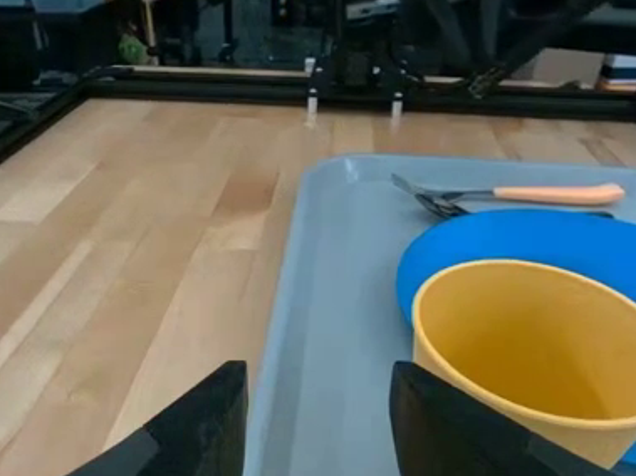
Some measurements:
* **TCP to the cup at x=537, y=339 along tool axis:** 9 cm.
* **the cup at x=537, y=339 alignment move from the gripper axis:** Right 9 cm and down 3 cm.
